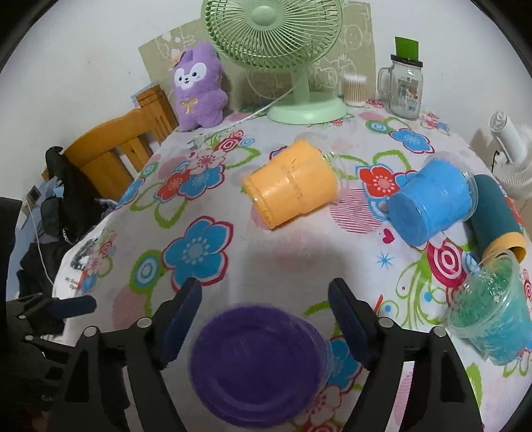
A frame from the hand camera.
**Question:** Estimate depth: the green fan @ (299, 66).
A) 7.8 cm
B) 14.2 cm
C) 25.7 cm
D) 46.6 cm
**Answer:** C) 25.7 cm

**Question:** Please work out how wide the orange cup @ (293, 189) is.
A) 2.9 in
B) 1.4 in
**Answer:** A) 2.9 in

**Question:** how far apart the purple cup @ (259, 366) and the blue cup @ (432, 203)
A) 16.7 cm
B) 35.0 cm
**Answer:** A) 16.7 cm

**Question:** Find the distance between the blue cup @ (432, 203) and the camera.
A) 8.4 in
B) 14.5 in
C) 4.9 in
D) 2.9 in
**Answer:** C) 4.9 in

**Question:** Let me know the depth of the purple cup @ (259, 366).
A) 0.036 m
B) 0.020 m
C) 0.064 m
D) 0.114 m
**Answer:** C) 0.064 m

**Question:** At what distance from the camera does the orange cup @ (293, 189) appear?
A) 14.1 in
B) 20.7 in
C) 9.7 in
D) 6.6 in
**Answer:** D) 6.6 in

